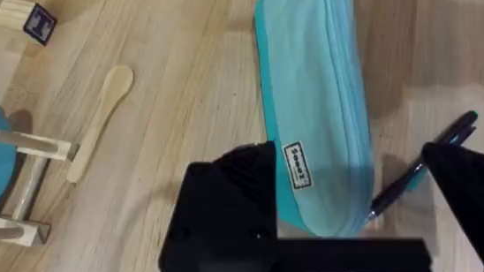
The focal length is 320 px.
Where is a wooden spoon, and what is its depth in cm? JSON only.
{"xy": [117, 82], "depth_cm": 29.3}
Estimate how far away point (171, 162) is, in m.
0.278
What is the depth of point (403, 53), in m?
0.306
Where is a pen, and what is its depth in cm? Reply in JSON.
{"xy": [459, 131], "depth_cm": 27.7}
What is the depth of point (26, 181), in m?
0.271
